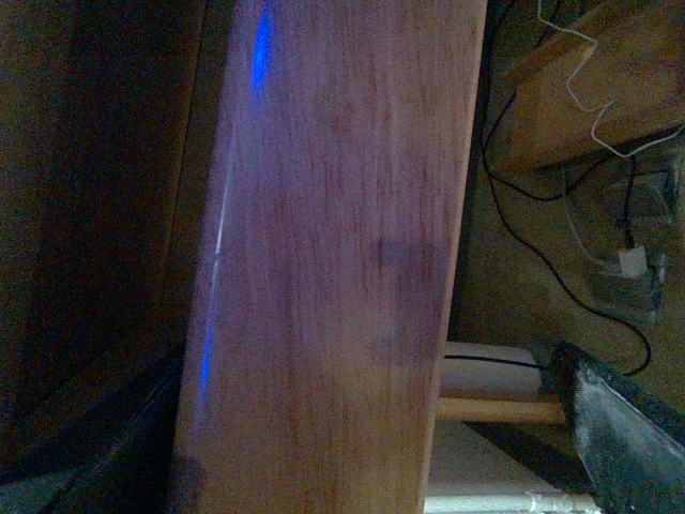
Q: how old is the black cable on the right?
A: i can't tell its age from a photo.
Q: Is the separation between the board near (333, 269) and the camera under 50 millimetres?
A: No.
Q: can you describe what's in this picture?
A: it's a dim view of a long, smooth wooden surface with a blue glint on it, dark gripper fingers at the bottom corners, and some cables and plugs off to the right.
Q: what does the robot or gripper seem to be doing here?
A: possibly reaching around a wooden surface
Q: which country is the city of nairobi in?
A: kenya
